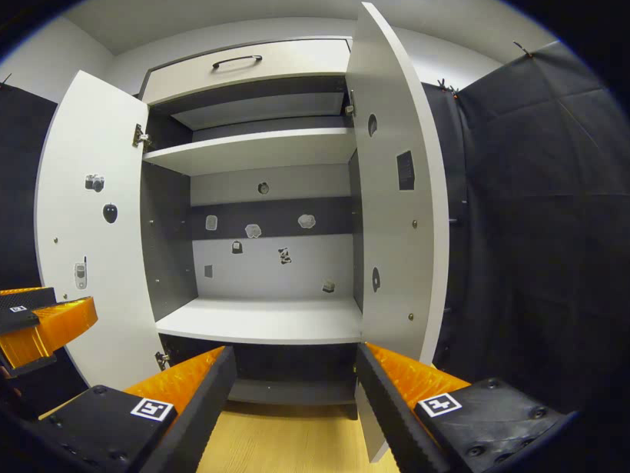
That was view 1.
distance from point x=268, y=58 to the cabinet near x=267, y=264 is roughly 0.639m
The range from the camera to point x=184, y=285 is 0.648m.
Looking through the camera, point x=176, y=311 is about 0.569m away.
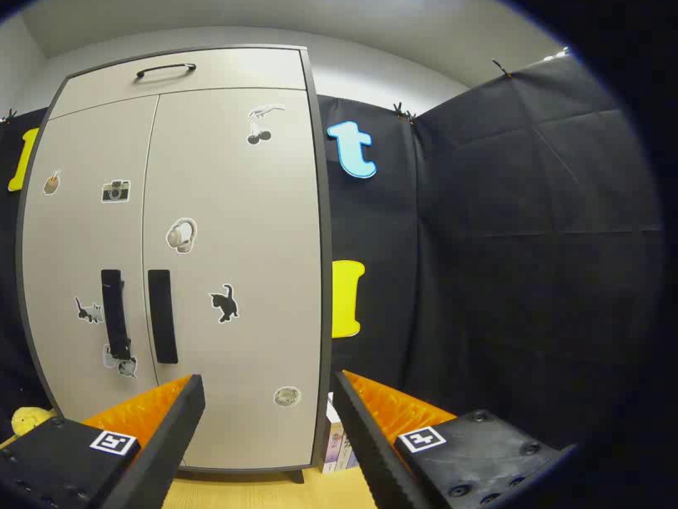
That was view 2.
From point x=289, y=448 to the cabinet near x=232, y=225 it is 0.451m.
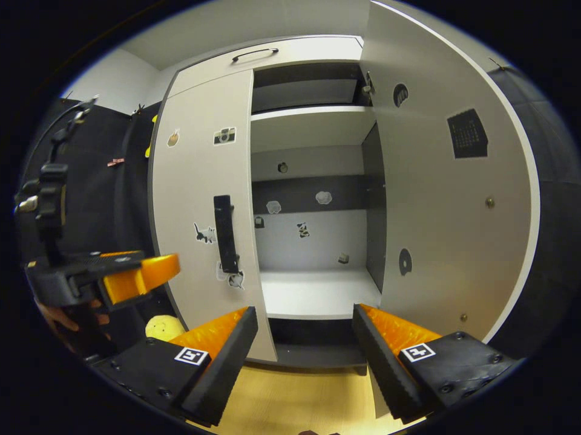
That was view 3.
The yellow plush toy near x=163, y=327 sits 0.495m from the camera.
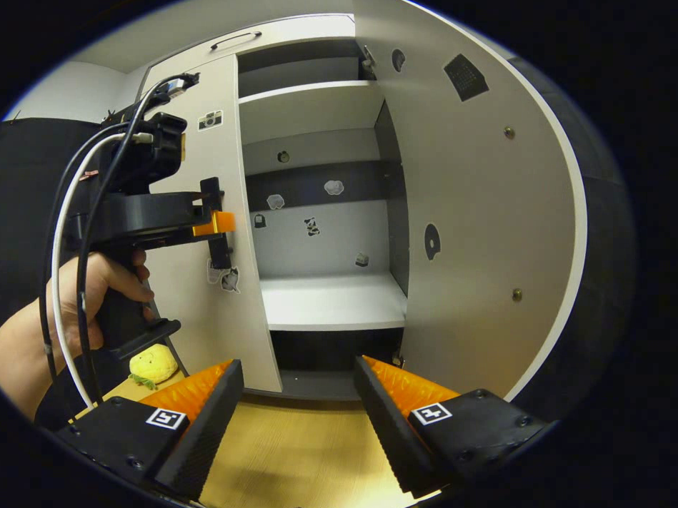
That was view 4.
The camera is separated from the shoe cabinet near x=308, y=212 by 0.599m.
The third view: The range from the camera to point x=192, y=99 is 0.327m.
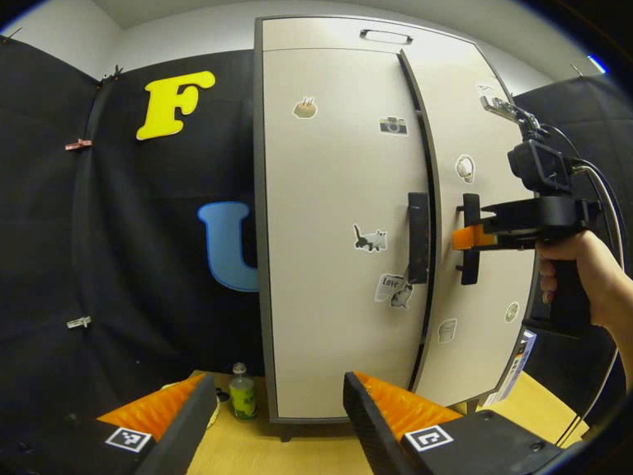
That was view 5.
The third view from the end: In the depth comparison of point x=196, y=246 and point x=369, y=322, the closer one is point x=369, y=322.
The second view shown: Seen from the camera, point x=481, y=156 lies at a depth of 0.790m.
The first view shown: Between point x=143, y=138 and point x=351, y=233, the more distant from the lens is point x=351, y=233.
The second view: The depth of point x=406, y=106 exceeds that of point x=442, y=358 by 0.187m.
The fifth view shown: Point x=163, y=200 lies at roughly 0.721m from the camera.
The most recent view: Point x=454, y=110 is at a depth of 0.375m.
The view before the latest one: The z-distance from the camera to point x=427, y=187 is 0.235m.
